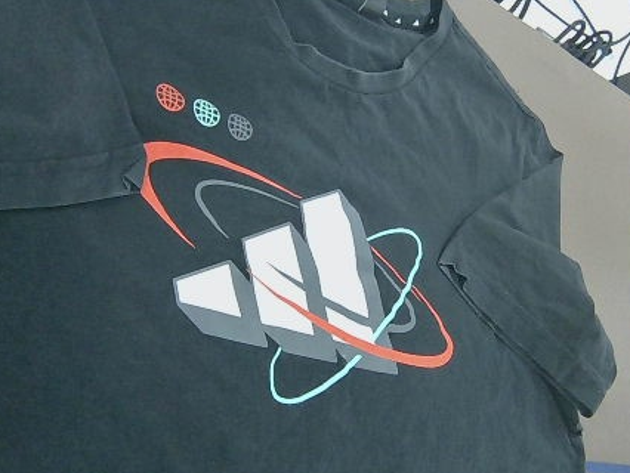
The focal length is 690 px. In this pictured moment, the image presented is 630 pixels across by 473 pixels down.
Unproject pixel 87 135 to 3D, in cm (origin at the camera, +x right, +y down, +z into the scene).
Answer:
(-11.7, -5.2, 36.1)

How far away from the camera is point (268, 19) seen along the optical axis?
0.451m

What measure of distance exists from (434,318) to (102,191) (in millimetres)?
250

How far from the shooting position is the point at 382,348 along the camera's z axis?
457 mm

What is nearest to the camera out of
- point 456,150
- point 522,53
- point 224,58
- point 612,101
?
point 224,58

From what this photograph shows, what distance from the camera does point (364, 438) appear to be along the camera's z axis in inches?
16.99

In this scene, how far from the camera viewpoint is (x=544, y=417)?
541mm

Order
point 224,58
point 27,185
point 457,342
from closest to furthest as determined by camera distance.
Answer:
point 27,185 → point 224,58 → point 457,342

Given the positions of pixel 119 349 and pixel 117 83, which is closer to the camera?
pixel 119 349

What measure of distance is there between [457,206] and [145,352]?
277mm

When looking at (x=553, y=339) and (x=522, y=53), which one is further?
(x=522, y=53)

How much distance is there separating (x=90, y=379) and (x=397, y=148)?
10.70 inches

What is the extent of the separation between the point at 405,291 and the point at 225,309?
0.144m

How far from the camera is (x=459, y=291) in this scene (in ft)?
1.685

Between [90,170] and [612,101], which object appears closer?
[90,170]

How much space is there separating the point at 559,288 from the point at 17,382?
39.0 cm

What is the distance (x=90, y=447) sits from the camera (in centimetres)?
33.2

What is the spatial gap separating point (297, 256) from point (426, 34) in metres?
0.232

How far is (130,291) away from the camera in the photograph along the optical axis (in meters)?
0.360

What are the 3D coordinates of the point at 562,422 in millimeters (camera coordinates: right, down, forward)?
(203, 152, 554)

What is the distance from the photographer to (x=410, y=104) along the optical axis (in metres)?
0.522

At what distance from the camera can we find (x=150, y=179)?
38.0 centimetres

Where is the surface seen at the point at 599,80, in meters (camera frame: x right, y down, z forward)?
(0.303, -0.167, 0.722)
